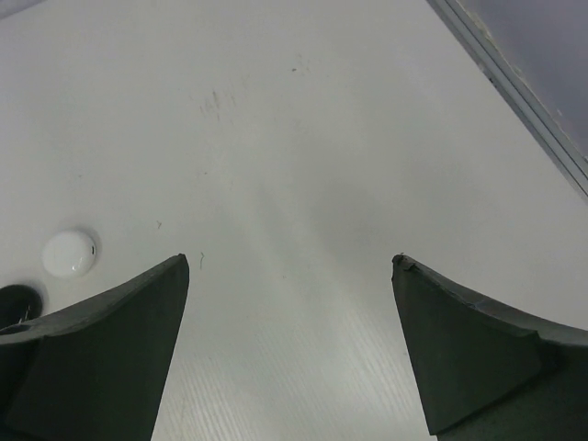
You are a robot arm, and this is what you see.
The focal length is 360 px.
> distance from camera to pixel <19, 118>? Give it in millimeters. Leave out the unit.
402
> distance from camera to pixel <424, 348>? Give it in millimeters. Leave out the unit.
114
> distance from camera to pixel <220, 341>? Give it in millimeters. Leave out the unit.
335
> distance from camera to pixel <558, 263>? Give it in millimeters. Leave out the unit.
342
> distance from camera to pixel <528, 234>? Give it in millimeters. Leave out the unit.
349
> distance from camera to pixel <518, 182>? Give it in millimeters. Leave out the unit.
363
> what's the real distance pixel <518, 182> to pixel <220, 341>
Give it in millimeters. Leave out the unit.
337
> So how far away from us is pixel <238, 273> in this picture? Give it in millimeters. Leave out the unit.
351
